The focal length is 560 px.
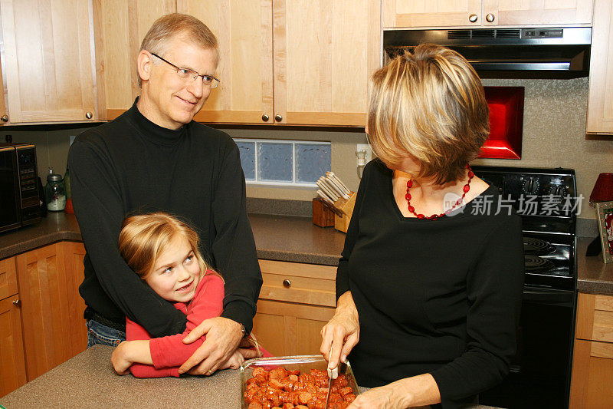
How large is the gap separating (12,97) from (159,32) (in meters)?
1.47

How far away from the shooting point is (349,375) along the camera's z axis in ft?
3.70

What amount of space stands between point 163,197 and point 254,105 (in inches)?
50.7

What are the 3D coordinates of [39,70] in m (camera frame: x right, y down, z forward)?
(-1.29, -0.65, 2.70)

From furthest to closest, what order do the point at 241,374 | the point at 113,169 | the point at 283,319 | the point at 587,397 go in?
the point at 283,319, the point at 587,397, the point at 113,169, the point at 241,374

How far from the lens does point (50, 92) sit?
2.77m

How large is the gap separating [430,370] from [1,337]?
80.6 inches

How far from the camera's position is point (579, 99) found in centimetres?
257

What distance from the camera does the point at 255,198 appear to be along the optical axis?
3.20 metres

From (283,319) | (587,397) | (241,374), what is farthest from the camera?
(283,319)

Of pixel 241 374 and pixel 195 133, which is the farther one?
pixel 195 133

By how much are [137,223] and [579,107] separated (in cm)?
212

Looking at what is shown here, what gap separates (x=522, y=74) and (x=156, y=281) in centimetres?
203

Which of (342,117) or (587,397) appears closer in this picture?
(587,397)

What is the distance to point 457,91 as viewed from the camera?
112 centimetres

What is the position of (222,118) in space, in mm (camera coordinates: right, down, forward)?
(-417, -427, 2773)

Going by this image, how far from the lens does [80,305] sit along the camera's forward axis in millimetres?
2857

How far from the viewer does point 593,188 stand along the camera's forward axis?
253 centimetres

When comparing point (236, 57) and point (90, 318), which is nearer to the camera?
point (90, 318)

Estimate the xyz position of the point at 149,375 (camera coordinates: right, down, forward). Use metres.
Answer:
(-0.34, 0.37, 1.21)

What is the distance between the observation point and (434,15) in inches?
92.2

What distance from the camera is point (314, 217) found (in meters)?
2.91

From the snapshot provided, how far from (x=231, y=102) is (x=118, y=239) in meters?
1.51
